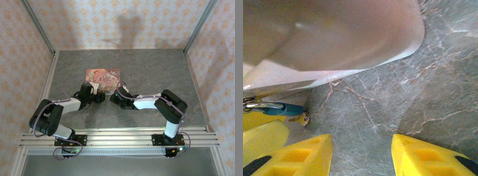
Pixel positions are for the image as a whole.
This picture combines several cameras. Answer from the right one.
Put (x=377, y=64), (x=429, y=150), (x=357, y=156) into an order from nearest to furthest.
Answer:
(x=429, y=150), (x=377, y=64), (x=357, y=156)

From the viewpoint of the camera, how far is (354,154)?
11.8 centimetres

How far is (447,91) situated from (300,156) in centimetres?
8.2

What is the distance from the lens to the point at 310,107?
15.3 cm

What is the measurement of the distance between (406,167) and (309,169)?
1.71 inches

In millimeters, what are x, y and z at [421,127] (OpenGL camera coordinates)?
(34, -24, -83)

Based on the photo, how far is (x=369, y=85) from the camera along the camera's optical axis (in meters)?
0.102

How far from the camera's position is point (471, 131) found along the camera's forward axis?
0.224 ft

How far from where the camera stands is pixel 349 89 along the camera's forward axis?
4.54 inches

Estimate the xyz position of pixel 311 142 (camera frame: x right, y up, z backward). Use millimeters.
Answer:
(-28, -30, -78)

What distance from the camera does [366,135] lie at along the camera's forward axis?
0.356ft

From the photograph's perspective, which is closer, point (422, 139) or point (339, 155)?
point (422, 139)

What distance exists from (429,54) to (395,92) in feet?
0.096

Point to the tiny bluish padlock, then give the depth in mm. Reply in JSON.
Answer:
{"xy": [289, 108], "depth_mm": 143}

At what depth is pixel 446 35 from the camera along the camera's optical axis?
0.071 meters

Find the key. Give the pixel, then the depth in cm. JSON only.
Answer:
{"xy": [303, 118], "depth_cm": 15.5}

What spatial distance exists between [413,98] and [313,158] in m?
0.061

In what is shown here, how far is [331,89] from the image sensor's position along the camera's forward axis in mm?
128

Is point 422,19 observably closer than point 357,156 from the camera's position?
Yes
